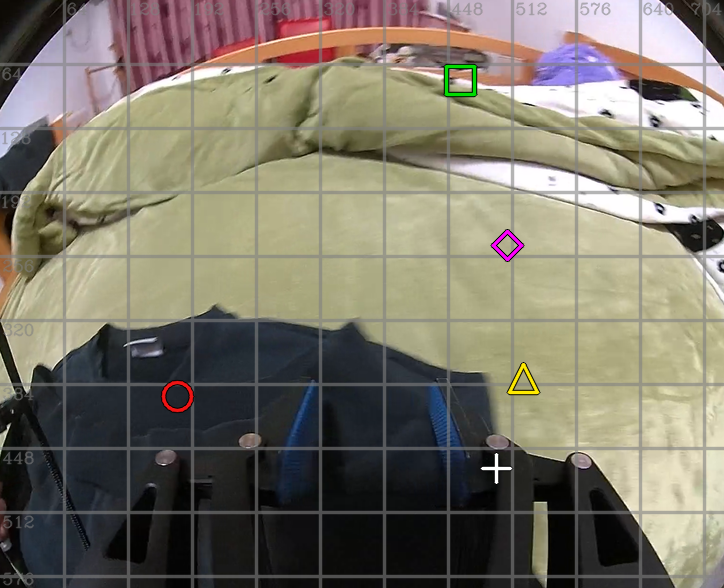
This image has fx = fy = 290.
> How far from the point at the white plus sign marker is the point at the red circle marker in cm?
20.3
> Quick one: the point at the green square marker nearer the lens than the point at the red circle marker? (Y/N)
N
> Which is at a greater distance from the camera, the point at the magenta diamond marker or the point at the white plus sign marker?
point at the magenta diamond marker
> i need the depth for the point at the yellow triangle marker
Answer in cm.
17.4
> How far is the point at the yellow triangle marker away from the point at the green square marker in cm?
54.4
